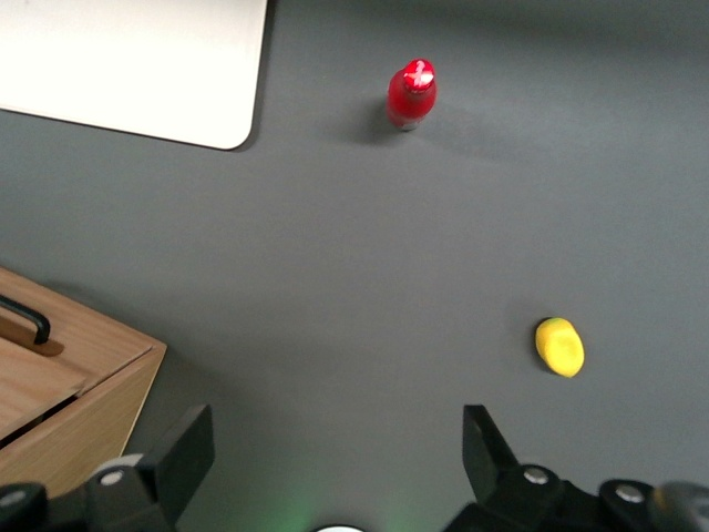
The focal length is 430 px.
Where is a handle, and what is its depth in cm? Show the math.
Position in the image: (8, 304)
Edge pixels: (12, 300), (48, 339)
Span in the image = √((48 - 12)² + (339 - 300)²) = 53 px
Actual span ≈ 6.6 cm
Depth = focal length · actual span / span in the image = 430 · 6.6 / 53 = 53.5 cm
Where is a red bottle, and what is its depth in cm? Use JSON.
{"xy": [412, 85], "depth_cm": 39.2}
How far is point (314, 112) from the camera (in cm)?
55.6
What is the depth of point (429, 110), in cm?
44.2
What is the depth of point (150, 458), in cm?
10.9
